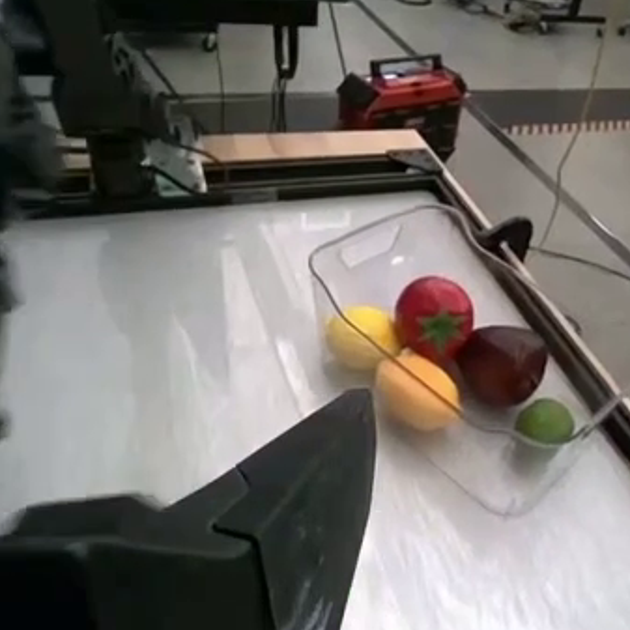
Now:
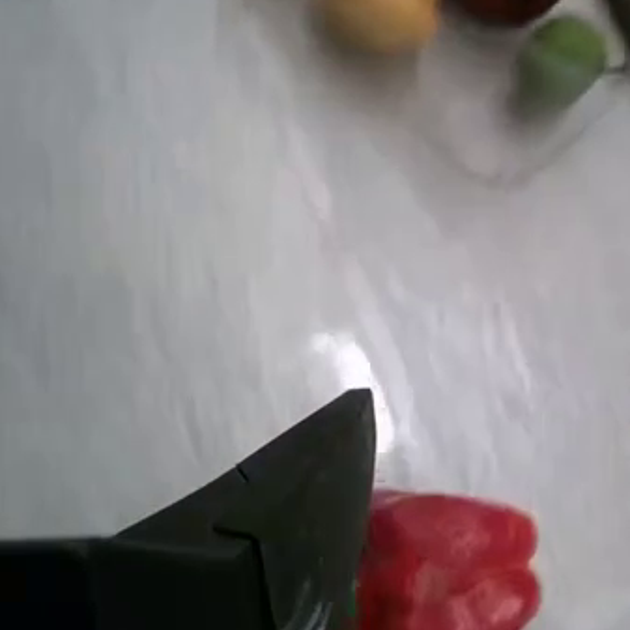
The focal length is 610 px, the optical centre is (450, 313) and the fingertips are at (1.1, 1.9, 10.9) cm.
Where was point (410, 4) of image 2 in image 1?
[440, 403]
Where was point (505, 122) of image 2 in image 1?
[512, 470]
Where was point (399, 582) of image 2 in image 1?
out of view
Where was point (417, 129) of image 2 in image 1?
[451, 482]
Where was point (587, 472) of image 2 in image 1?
out of view
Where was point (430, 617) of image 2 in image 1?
out of view
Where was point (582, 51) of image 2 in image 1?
[554, 424]
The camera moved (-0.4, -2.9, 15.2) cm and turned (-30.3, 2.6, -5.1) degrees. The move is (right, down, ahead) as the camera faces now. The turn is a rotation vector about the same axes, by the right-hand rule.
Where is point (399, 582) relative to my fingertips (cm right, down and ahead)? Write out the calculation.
Same point in image 1: out of view, so can't triangulate
Depth by eye ≈ 19.1 cm
Right of the camera = (x - centre x) × depth / focal length = (399 - 450) × 19.1 / 610 = -1.6 cm
Down from the camera = (y - centre y) × depth / focal length = (582 - 313) × 19.1 / 610 = 8.4 cm
Offset = (right, down, depth) - fingertips = (-1.6, 8.4, 19.1) - (1.1, 1.9, 10.9) = (-2.7, 6.5, 8.2) cm
Would the fingertips close on that exact spot? no
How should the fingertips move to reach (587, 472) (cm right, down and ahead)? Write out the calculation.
Same point in image 1: out of view, so can't triangulate
Depth by eye ≈ 28.5 cm
Right of the camera = (x - centre x) × depth / focal length = (587 - 450) × 28.5 / 610 = 6.4 cm
Down from the camera = (y - centre y) × depth / focal length = (472 - 313) × 28.5 / 610 = 7.4 cm
Offset = (right, down, depth) - fingertips = (6.4, 7.4, 28.5) - (1.1, 1.9, 10.9) = (5.3, 5.5, 17.6) cm
Would the fingertips close on that exact spot? no
